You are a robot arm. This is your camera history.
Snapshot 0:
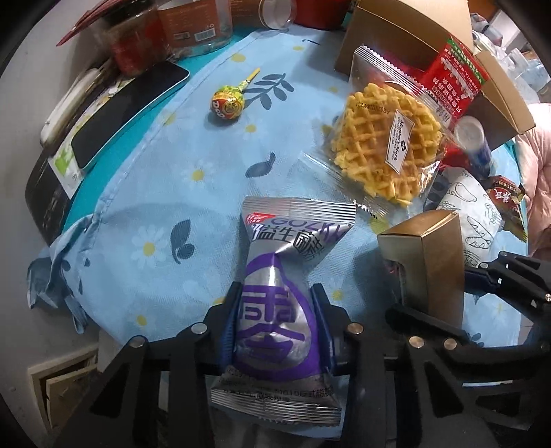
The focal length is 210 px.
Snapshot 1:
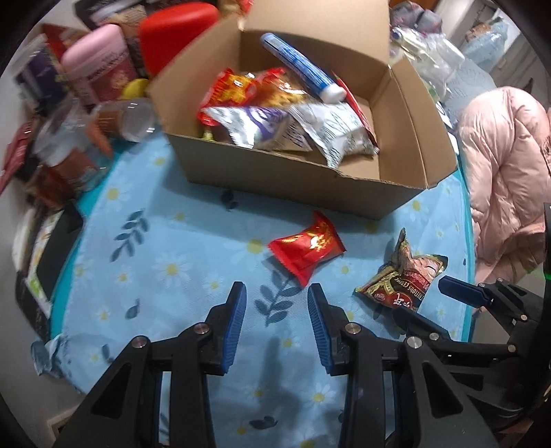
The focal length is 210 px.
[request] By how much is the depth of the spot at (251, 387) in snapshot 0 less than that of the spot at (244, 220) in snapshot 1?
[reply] 5.9 inches
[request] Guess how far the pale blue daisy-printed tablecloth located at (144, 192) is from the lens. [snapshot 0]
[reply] 5.0 inches
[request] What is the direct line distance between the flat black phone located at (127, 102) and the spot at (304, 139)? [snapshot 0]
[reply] 7.1 inches
